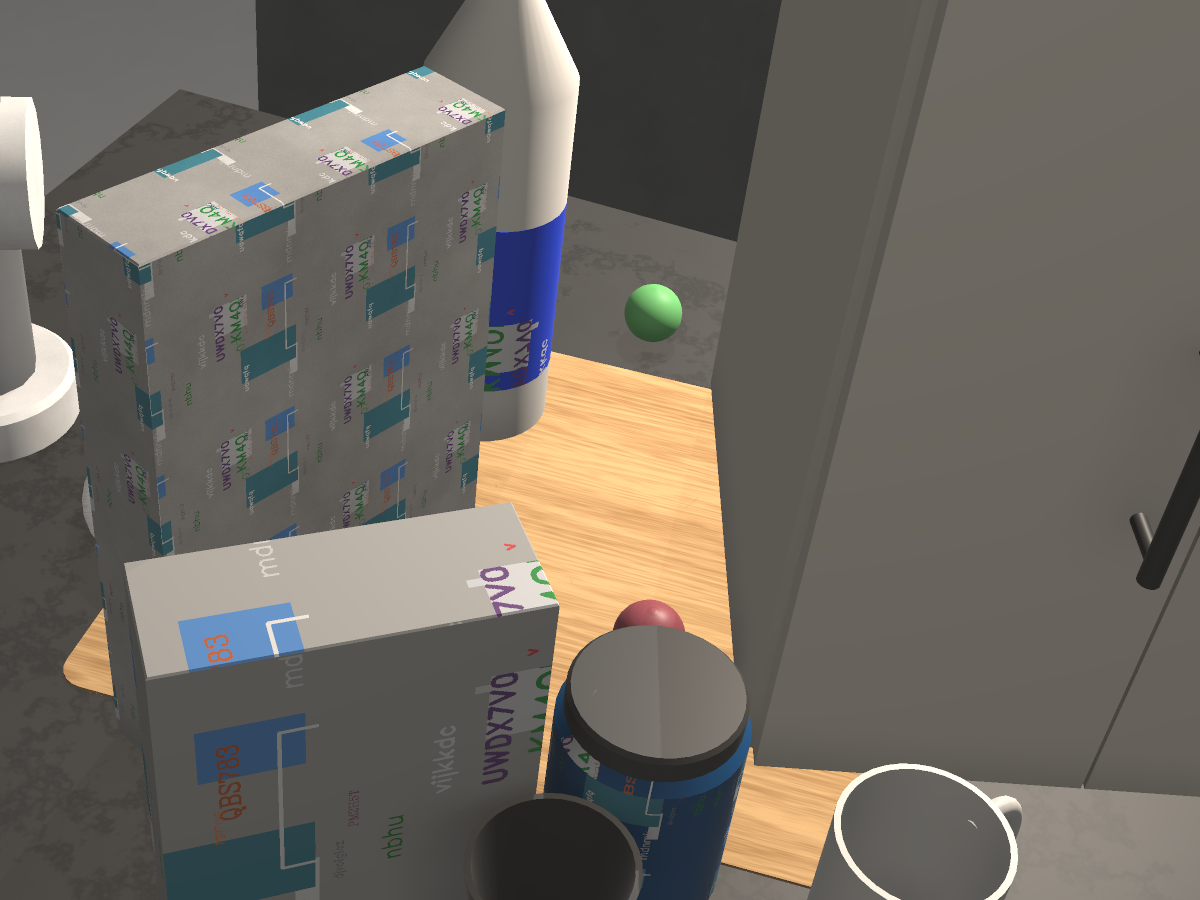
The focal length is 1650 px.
closer to camera: the ball at (653, 313) or the mug at (918, 839)?
=> the mug
Depth estimate for the box at (339, 705), please. [cm]
=> 63.9 cm
Depth ordering question: the surface at (977, 782) in front of the surface at (599, 55) relative to the camera? Reply YES or NO.
=> YES
Where along the depth axis is the jar at (656, 748), counting from the camera in cm?
=> 69.7 cm
Which of the surface at (1093, 160) and the surface at (928, 770) is the camera farther from?
=> the surface at (928, 770)
